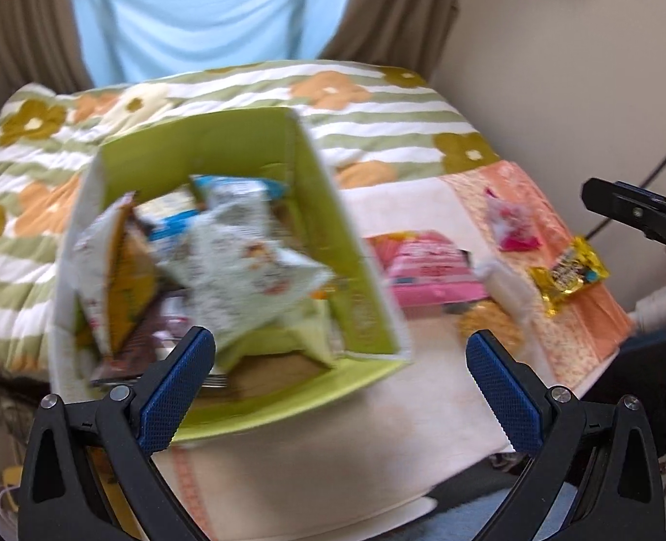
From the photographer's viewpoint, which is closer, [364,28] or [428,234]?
[428,234]

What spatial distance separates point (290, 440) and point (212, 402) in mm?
80

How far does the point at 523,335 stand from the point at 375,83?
3.488ft

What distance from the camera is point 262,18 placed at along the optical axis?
986 millimetres

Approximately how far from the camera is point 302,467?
23.5cm

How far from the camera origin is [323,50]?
108.3 cm

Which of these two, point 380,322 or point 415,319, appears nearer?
point 380,322

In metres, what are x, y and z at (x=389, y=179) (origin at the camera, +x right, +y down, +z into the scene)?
(0.139, -0.225, 0.710)

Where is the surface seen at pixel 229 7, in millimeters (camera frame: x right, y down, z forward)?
(-479, -1152, 878)

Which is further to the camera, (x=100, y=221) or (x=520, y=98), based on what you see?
(x=520, y=98)

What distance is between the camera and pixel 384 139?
2.625 feet

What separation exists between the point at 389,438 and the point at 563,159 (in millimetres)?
1003

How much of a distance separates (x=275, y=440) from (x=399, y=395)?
5.15 inches

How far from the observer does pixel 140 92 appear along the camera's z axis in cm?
73.7

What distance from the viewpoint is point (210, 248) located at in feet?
0.638

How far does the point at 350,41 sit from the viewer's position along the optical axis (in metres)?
1.074

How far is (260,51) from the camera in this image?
44.62 inches

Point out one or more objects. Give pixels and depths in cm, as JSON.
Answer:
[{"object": "green cardboard box", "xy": [342, 259], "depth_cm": 25.8}, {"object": "gold foil wrapper", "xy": [567, 273], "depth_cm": 33.9}]
